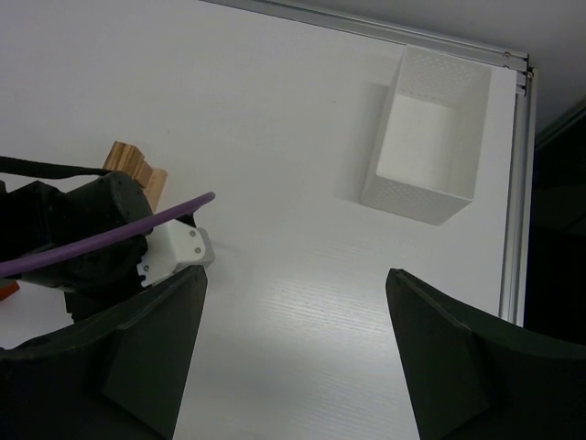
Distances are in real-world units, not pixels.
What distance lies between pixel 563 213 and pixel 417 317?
0.80 metres

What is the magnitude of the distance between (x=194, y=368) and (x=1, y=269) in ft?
0.96

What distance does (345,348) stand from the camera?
0.46 metres

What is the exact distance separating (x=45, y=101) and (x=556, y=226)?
93.8 centimetres

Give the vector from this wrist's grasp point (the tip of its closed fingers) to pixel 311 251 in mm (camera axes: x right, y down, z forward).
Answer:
(19, 16, 348)

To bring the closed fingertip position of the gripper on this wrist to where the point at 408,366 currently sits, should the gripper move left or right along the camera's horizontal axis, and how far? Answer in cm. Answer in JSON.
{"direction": "right", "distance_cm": 3.9}

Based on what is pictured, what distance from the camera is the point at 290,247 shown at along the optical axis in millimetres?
498

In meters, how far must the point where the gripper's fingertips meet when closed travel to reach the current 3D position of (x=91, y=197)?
0.18

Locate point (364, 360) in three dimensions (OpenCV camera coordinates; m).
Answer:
(0.083, 0.174, 0.459)

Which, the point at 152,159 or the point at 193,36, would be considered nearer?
the point at 152,159

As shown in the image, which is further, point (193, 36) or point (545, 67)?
point (545, 67)

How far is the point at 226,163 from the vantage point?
0.53 meters

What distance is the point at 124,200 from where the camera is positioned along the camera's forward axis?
10.47 inches

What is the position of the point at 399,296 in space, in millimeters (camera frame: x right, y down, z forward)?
(36, 26, 129)

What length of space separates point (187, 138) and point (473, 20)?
0.51 meters

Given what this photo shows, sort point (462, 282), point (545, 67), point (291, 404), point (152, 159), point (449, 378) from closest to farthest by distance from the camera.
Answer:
1. point (449, 378)
2. point (291, 404)
3. point (462, 282)
4. point (152, 159)
5. point (545, 67)

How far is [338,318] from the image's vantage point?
18.63 inches

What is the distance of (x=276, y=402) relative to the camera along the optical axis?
44.2 centimetres

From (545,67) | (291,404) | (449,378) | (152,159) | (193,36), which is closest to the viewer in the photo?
(449,378)

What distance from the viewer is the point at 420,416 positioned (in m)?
0.11

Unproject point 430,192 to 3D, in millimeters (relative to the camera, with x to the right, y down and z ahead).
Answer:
(155, -38, 424)

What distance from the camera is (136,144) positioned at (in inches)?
21.07

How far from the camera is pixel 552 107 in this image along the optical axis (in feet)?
2.43

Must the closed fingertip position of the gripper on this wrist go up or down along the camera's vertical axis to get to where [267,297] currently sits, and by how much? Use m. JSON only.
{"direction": "down", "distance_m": 0.075}

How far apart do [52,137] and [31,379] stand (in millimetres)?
604

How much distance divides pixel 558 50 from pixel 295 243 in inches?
22.49
